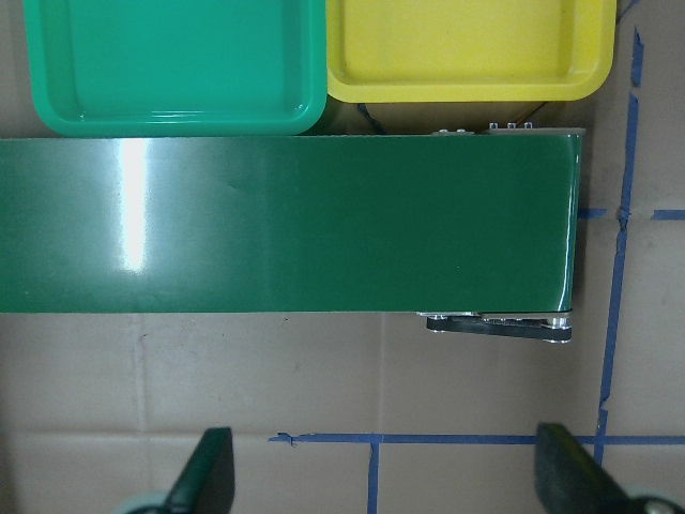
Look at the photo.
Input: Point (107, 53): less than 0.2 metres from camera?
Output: no
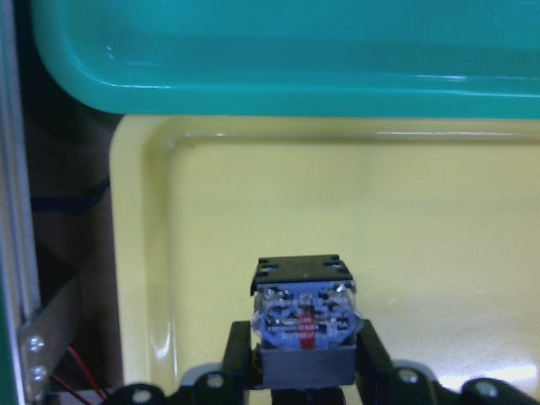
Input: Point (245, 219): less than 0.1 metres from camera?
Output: no
